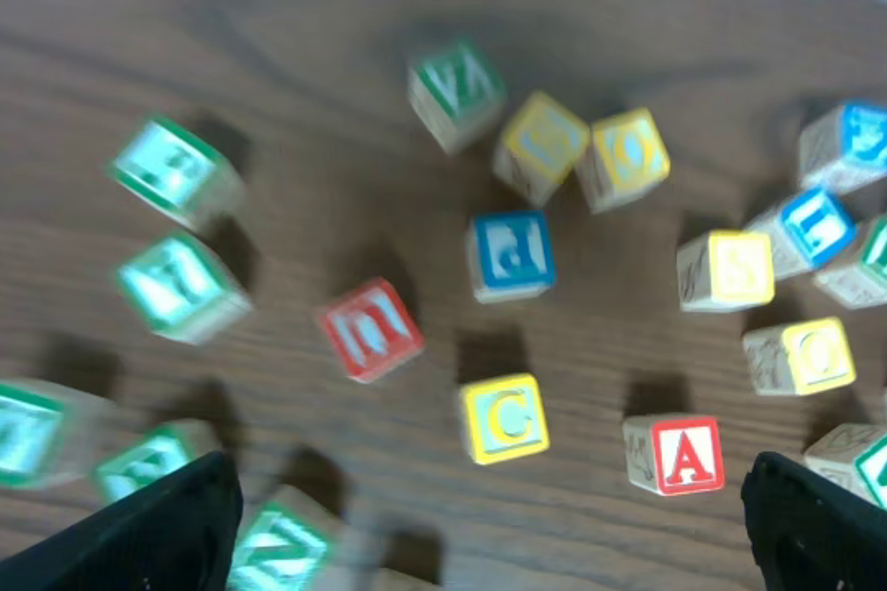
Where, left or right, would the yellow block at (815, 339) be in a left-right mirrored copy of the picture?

left

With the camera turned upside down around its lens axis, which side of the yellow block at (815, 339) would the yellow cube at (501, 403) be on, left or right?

right

